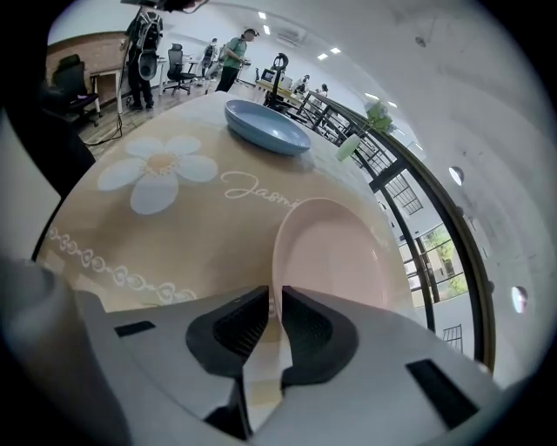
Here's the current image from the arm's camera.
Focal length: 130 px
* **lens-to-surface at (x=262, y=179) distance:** 0.225 m
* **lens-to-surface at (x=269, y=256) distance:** 0.158 m
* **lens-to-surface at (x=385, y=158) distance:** 3.363 m
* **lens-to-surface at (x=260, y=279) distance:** 0.139 m
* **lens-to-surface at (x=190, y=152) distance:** 0.184 m
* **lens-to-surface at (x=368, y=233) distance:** 0.244 m
